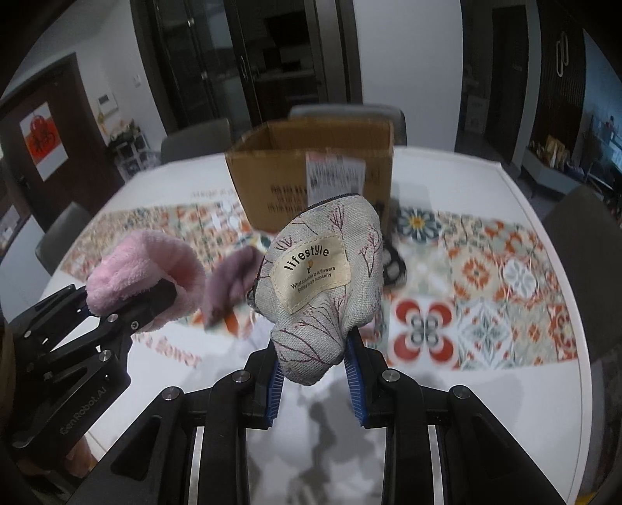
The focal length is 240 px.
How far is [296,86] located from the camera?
255.7 centimetres

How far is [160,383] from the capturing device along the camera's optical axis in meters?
0.250

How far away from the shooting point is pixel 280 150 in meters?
0.421

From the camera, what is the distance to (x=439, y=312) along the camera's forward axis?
10.75 inches

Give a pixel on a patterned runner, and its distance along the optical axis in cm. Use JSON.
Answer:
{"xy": [505, 272], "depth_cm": 29.0}

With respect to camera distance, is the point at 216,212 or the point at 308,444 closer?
the point at 308,444

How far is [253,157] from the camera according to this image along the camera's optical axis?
0.288 meters

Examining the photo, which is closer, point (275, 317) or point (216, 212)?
point (275, 317)

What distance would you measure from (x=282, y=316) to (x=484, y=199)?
516mm

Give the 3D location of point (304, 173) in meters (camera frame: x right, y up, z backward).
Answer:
(-0.012, 0.120, -0.289)

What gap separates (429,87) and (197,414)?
4.995ft

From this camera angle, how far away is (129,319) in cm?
9.0

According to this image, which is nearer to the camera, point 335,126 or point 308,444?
point 308,444

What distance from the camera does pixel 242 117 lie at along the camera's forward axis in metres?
1.507

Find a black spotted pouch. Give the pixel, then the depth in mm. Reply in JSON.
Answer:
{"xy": [393, 268], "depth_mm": 279}

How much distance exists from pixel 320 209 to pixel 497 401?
28.7 centimetres

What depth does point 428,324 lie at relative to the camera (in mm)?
266

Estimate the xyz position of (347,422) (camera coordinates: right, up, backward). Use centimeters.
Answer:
(3.4, -16.0, -21.0)

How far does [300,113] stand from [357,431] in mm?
776

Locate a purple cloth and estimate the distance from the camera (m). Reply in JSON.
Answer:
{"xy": [229, 284], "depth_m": 0.311}
